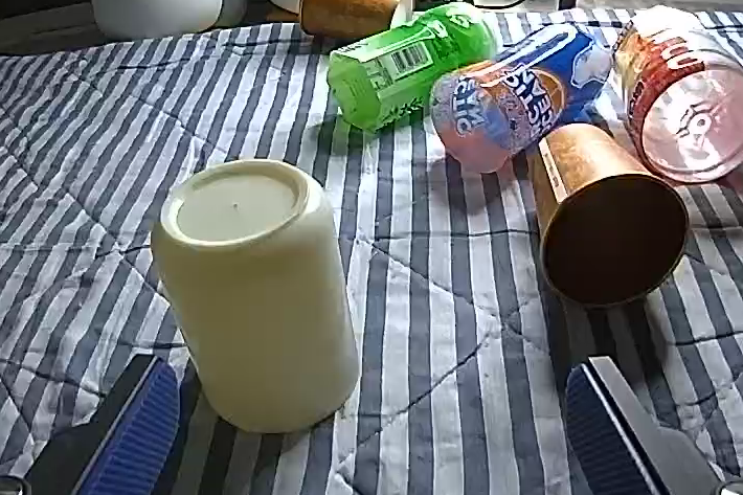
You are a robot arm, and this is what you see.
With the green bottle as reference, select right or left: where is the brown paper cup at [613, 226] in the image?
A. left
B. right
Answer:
B. right
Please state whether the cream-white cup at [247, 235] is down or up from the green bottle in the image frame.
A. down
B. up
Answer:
A. down
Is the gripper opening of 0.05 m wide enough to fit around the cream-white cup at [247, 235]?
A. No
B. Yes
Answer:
A. No
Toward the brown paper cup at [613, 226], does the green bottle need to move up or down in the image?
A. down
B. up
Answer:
A. down
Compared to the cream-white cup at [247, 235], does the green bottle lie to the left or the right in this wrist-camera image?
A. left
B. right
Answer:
B. right
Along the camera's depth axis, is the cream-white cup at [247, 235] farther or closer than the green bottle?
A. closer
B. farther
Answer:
A. closer
